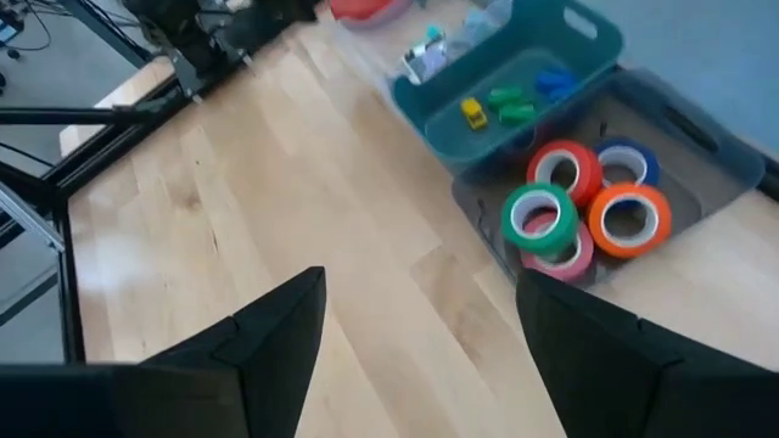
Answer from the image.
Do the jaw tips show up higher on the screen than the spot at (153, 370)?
Yes
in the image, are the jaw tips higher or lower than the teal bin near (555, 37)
Lower
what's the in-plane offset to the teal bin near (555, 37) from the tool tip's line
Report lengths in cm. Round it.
17 centimetres to the right; 9 centimetres up
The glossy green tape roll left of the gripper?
No
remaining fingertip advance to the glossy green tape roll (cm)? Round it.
24 centimetres
